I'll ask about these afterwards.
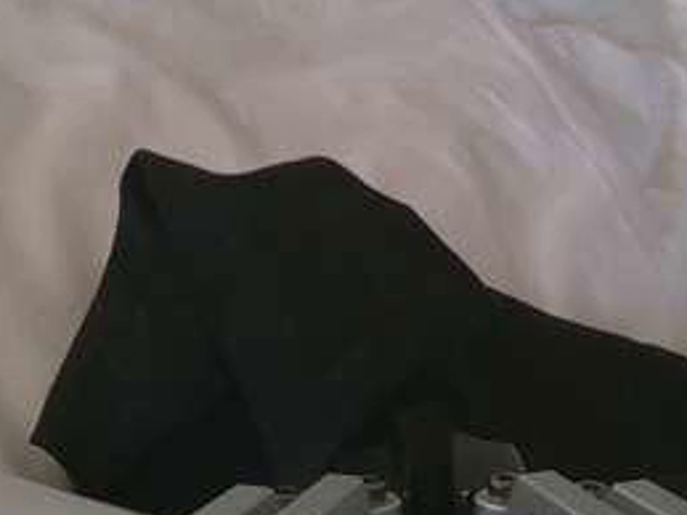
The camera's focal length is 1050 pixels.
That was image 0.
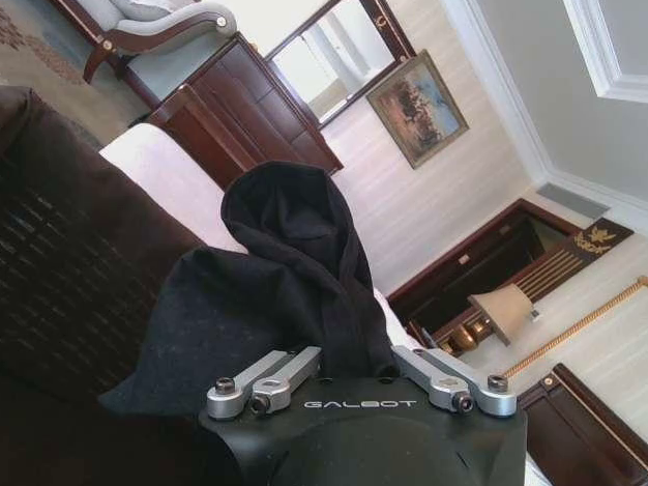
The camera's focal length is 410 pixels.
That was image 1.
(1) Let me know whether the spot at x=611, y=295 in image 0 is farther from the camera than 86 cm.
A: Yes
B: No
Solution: B
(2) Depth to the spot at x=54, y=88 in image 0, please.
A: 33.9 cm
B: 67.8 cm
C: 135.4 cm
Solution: A
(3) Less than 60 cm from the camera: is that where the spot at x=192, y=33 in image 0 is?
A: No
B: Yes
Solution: B
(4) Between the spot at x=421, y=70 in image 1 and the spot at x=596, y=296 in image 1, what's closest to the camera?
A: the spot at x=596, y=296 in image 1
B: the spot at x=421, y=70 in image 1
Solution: A
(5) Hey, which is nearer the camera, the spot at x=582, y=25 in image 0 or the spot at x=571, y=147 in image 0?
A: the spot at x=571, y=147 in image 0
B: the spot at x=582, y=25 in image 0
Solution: A
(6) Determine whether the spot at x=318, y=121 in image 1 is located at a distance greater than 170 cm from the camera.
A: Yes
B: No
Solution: A
